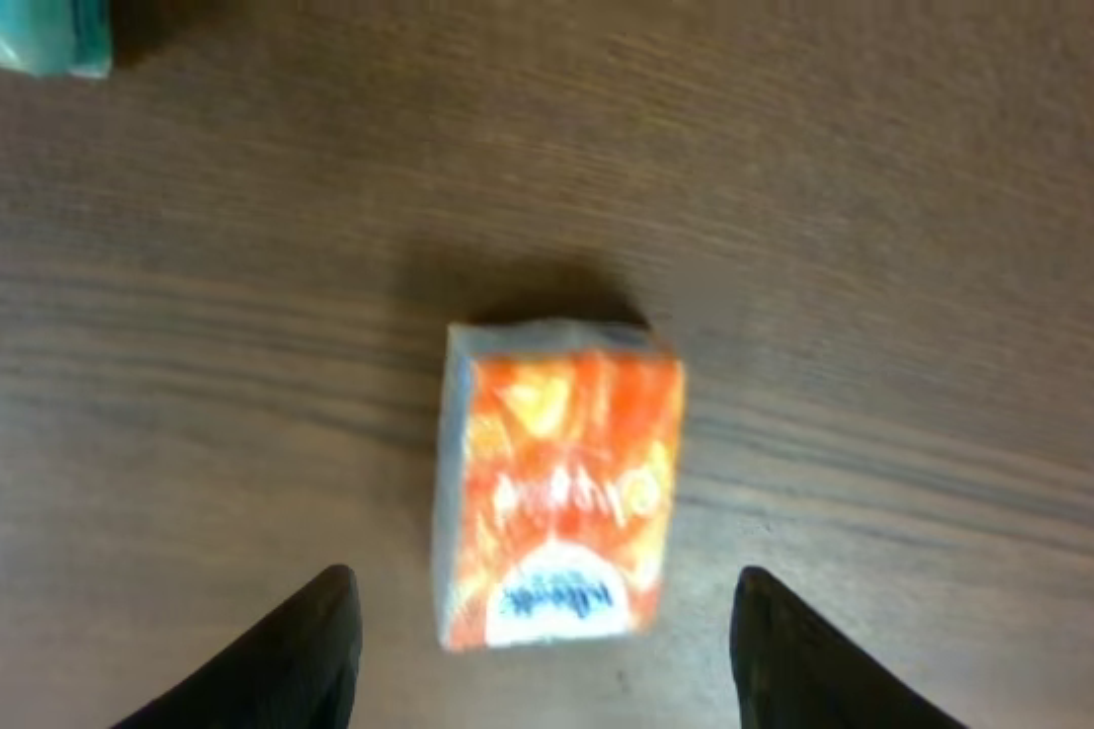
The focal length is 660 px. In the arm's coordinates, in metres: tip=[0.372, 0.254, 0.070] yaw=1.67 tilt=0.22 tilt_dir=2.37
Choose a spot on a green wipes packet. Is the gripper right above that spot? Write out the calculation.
Green wipes packet: at (37, 37)
Spot straight below the gripper: (499, 464)
Offset right in the image ≈ -0.074 m
Offset up in the image ≈ 0.081 m
Image right, in the arm's axes = (cos(yaw), sin(yaw)) = (cos(1.67), sin(1.67)) = (-0.099, 0.995)
Image up, in the arm's axes = (-sin(yaw), cos(yaw)) = (-0.995, -0.099)
Move = offset right * image right + offset up * image up = -0.074 * (-0.099, 0.995) + 0.081 * (-0.995, -0.099) = (-0.073, -0.082) m
Goal = tip + move = (0.372, 0.254) + (-0.073, -0.082) = (0.299, 0.172) m
Length of the move = sqrt((-0.073)^2 + (-0.082)^2) = 0.110 m
Lined up (within 0.02 m)? 0.110 >= 0.02, so no
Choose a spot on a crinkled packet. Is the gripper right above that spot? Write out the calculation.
Crinkled packet: at (564, 387)
Spot straight below the gripper: (499, 464)
Offset right in the image ≈ 0.015 m
Offset up in the image ≈ 0.016 m
Image right, in the arm's axes = (cos(yaw), sin(yaw)) = (cos(1.67), sin(1.67)) = (-0.099, 0.995)
Image up, in the arm's axes = (-sin(yaw), cos(yaw)) = (-0.995, -0.099)
Move = offset right * image right + offset up * image up = 0.015 * (-0.099, 0.995) + 0.016 * (-0.995, -0.099) = (-0.017, 0.013) m
Goal = tip + move = (0.372, 0.254) + (-0.017, 0.013) = (0.355, 0.267) m
Length of the move = sqrt((-0.017)^2 + 0.013^2) = 0.021 m
Lined up (within 0.02 m)? 0.021 >= 0.02, so no
